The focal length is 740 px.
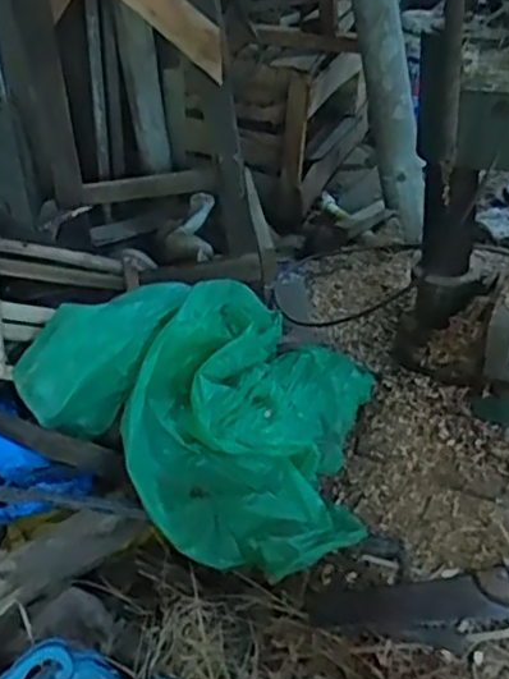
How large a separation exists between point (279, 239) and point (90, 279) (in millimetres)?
659

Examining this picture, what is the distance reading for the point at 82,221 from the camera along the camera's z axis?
1424 mm

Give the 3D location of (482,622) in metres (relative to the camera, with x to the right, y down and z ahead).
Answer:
(0.251, 0.310, 0.859)

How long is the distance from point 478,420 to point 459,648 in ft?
0.990

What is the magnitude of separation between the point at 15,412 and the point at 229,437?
0.334 m

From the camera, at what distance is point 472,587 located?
87.8 centimetres

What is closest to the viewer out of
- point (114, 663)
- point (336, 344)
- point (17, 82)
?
point (114, 663)

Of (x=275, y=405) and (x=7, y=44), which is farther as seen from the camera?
(x=7, y=44)

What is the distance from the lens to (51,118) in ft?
4.505

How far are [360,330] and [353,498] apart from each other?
0.298 meters

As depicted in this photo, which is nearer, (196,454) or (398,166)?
(196,454)

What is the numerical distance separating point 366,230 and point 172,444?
2.697 feet

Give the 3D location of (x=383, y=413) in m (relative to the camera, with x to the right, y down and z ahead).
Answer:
(0.184, 0.105, 1.084)

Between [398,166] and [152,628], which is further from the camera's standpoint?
[398,166]

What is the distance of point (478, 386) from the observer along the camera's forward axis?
3.346 ft

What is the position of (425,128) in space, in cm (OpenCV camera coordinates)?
(21.0, -25.9, 89.2)

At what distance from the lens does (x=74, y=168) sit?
1.414m

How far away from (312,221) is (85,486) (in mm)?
949

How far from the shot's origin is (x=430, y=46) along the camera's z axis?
823 mm

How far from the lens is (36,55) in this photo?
1.298 metres

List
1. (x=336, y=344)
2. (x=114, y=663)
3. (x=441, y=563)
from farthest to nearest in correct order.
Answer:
1. (x=336, y=344)
2. (x=441, y=563)
3. (x=114, y=663)

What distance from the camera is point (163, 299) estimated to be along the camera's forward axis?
957 millimetres

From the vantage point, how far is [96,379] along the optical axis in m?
0.926
